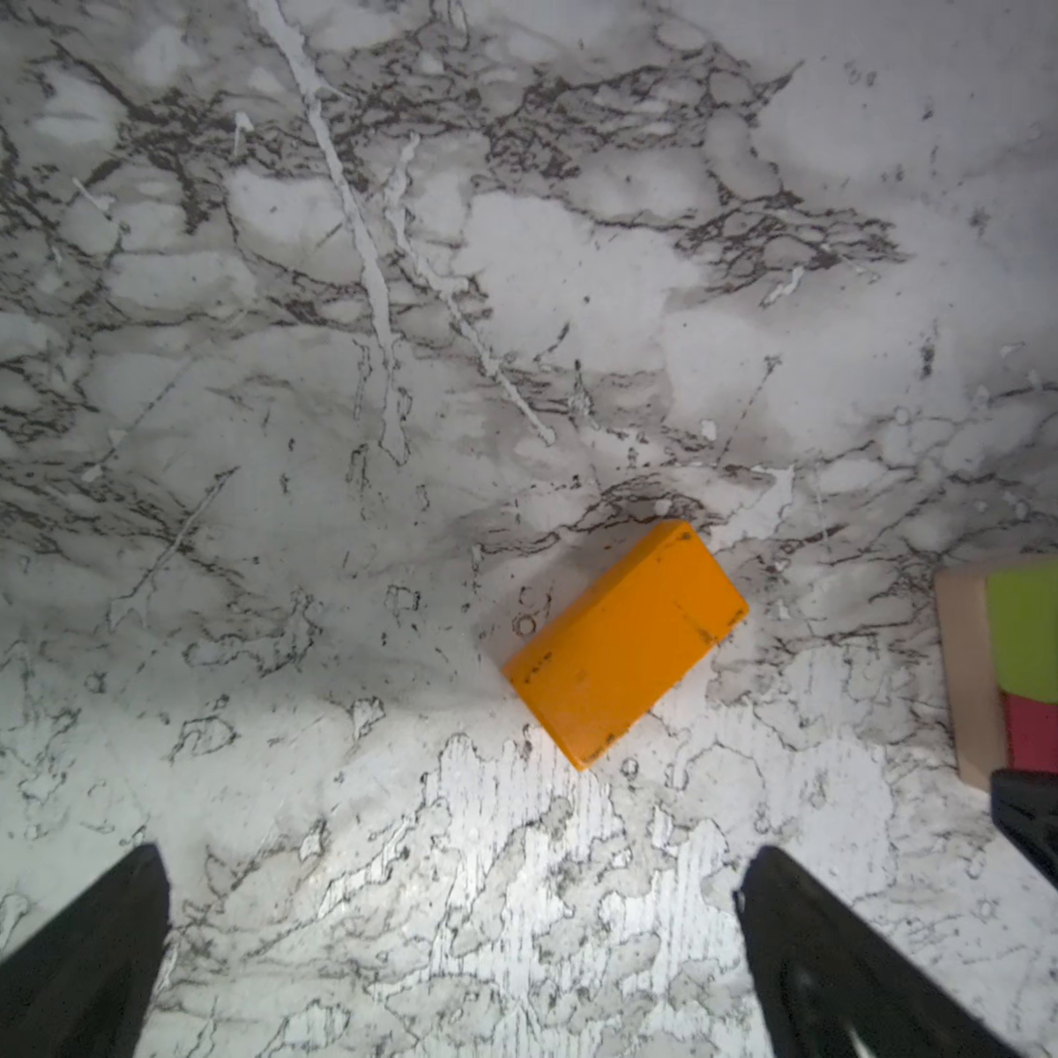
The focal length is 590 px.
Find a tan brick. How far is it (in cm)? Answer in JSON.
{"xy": [964, 677], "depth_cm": 16.6}
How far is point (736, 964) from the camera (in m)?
0.166
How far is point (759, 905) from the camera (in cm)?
8.8
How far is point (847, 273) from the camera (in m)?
0.166
